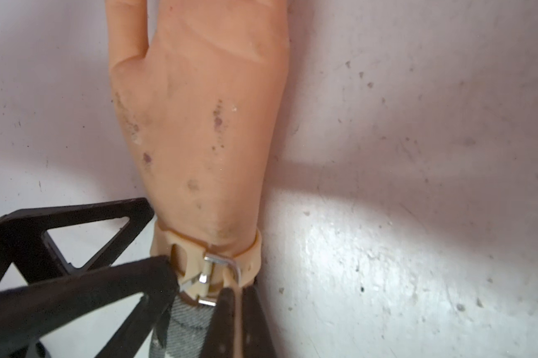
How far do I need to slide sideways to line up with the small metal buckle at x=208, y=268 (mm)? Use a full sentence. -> The lateral shift required before the jaws line up with the small metal buckle at x=208, y=268 is 18 millimetres to the left.
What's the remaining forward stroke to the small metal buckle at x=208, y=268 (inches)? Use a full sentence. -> To be level with the small metal buckle at x=208, y=268, the gripper must still advance 0.9 inches.
